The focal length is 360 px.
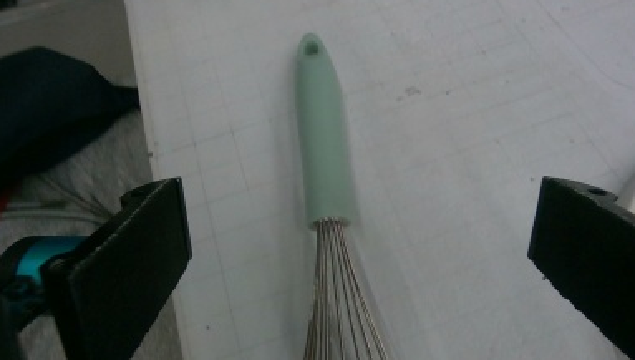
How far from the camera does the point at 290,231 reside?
0.616 ft

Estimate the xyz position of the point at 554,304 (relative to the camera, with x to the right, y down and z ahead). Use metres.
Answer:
(0.111, 0.058, 0.167)

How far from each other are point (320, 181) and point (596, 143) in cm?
15.7

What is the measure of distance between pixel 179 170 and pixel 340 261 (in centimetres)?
10.5

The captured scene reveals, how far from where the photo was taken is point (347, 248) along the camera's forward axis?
0.179 metres

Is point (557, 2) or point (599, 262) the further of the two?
point (557, 2)

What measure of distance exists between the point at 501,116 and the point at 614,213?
0.501ft

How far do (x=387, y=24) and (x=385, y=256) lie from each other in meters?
0.156

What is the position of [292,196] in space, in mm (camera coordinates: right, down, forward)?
(-13, 9, 196)

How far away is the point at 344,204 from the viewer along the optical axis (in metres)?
0.167

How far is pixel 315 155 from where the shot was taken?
0.179m

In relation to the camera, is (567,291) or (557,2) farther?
(557,2)

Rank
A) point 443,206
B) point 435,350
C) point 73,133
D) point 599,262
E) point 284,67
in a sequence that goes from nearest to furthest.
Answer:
1. point 599,262
2. point 435,350
3. point 443,206
4. point 284,67
5. point 73,133

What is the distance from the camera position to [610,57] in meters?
0.219

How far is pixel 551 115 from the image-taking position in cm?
20.6

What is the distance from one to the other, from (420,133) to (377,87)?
0.040 meters

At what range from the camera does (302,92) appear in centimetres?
20.1

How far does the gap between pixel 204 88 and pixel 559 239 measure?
0.674ft

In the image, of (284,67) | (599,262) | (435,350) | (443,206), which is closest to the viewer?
(599,262)

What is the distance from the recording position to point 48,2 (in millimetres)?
1184

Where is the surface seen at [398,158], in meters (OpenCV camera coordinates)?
(0.045, -0.012, 0.201)

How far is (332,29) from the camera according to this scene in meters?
0.241
